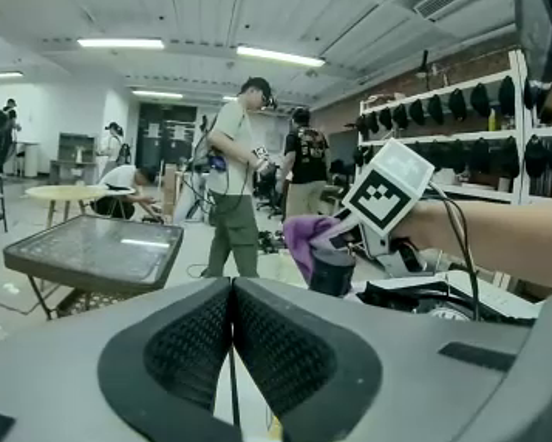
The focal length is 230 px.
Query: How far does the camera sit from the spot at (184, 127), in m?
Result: 4.38 meters
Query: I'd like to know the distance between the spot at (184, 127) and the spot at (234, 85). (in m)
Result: 1.45 meters
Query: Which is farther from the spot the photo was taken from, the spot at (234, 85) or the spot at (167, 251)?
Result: The spot at (234, 85)
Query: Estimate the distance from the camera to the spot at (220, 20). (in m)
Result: 2.36 meters
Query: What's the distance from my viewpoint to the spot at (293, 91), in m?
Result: 4.45 meters
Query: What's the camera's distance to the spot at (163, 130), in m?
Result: 4.25 meters
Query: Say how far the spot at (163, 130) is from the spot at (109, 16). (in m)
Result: 2.61 meters
